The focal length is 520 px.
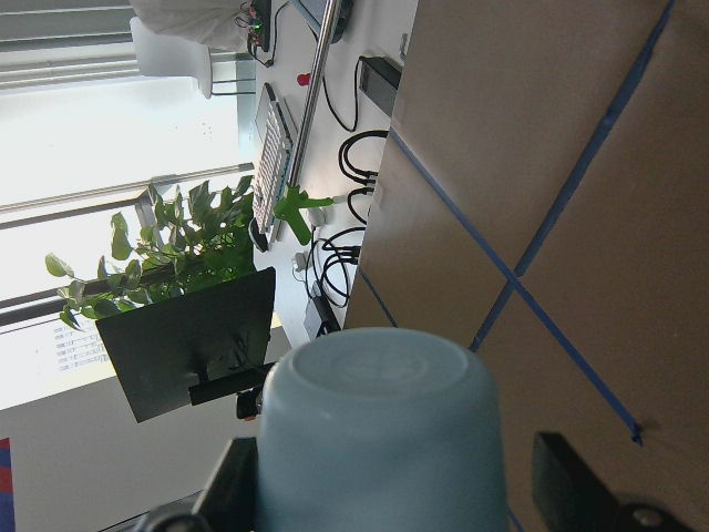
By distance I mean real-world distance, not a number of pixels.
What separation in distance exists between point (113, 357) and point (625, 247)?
872 millimetres

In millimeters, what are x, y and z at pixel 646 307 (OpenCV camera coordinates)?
(198, 28, 353)

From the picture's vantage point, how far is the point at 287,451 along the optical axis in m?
0.11

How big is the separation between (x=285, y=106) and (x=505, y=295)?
2.490ft

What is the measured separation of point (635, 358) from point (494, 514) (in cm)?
30.8

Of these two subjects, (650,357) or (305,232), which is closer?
(650,357)

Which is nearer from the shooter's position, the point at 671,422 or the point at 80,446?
the point at 671,422

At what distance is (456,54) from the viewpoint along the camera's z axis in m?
0.46

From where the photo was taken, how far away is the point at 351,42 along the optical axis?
775 millimetres

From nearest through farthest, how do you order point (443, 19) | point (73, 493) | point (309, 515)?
point (309, 515)
point (443, 19)
point (73, 493)

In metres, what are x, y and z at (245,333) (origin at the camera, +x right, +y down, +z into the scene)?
(-0.233, 0.140, 1.078)

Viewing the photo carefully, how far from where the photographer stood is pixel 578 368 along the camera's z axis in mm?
423

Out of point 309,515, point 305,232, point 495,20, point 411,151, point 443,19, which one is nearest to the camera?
point 309,515

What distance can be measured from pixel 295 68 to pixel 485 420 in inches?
38.66

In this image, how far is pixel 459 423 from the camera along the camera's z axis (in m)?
0.11

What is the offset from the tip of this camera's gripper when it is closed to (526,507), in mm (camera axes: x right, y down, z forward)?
(166, 194, 378)

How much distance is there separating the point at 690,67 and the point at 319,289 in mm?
936

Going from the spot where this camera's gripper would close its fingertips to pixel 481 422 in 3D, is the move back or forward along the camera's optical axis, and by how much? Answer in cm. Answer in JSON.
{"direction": "back", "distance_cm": 5.0}

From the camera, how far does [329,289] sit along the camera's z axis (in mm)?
1099

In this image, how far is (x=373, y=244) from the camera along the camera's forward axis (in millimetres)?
704

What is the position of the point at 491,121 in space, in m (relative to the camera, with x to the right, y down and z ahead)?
(0.115, -0.124, 0.442)

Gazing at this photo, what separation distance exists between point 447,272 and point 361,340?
0.44 m

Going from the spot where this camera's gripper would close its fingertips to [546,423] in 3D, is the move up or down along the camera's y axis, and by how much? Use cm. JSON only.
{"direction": "down", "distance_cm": 8.8}

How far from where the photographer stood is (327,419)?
104 mm

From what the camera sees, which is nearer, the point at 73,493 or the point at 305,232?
the point at 305,232

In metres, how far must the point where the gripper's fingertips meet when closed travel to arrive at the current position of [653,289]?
0.27

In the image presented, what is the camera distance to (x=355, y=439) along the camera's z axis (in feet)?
0.33
